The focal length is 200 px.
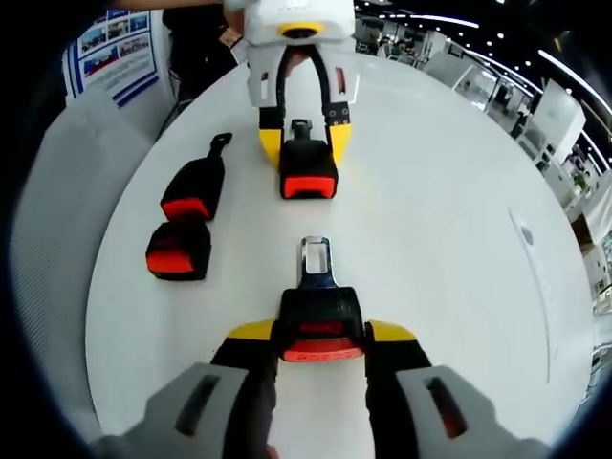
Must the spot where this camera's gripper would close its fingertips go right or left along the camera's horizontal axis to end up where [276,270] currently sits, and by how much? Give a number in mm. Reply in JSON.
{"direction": "left", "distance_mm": 31}

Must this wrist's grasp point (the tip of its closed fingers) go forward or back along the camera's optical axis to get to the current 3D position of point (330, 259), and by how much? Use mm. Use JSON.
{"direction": "forward", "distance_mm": 23}

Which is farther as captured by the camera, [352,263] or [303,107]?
[303,107]

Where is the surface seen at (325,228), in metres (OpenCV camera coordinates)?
(0.011, -0.004, 0.171)

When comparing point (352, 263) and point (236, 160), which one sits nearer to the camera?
point (352, 263)

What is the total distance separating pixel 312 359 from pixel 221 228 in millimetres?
129

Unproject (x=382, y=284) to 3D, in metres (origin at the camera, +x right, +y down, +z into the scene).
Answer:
(0.053, 0.040, 0.146)

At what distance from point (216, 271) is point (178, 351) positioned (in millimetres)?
74

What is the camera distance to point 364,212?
18.2 cm

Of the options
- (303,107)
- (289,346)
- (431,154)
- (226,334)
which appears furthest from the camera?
(303,107)

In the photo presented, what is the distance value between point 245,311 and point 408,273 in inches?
5.15

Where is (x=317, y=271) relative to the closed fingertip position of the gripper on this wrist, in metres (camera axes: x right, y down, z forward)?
(0.000, -0.035, 0.017)

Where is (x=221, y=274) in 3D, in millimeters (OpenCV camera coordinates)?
(-71, 33, 143)

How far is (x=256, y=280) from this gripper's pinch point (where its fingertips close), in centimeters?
5.6

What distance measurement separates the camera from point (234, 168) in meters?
0.207

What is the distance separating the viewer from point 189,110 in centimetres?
31.8

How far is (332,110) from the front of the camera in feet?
0.516

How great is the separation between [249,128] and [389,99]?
1.097 feet

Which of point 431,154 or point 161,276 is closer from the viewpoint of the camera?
point 161,276

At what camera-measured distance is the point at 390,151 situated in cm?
24.2

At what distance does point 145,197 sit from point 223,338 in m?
0.197

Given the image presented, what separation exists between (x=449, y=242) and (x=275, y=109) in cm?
20.9

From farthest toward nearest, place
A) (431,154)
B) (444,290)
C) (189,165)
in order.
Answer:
1. (431,154)
2. (189,165)
3. (444,290)

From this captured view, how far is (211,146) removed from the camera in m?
0.222

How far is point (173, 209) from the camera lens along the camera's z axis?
0.144 meters

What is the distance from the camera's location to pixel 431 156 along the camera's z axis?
0.249 m

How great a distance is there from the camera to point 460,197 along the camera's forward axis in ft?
0.679
